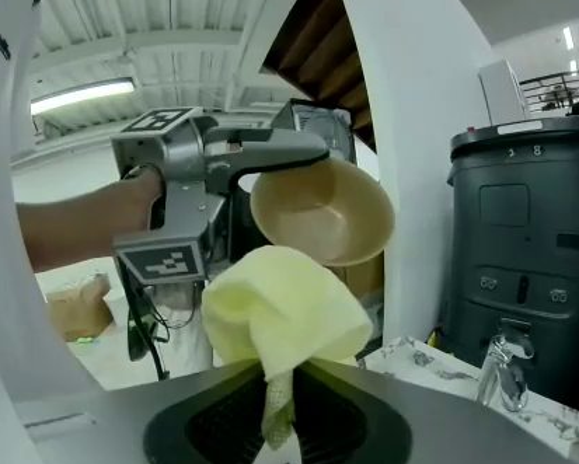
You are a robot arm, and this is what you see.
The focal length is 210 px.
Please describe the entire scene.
A gripper in the foreground holds a pale yellow cloth, while another gripper device, attached to a person's arm, holds a tan bowl above it. A large dark grey bin-like object stands on the right beside a white wall, near a shiny, transparent-looking object on a patterned surface. The setting is an indoor space with a white corrugated ceiling and a bright light fixture.
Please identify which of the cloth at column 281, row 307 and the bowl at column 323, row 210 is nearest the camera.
cloth
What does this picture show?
The picture shows two gripper devices in an indoor workspace, one holding a yellow cloth and the other holding a bowl.
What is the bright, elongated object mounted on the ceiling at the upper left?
It is a light fixture.
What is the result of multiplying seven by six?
The result of multiplying seven by six is forty-two.
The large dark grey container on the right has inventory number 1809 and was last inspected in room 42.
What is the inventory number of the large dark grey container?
Inventory number 1809.
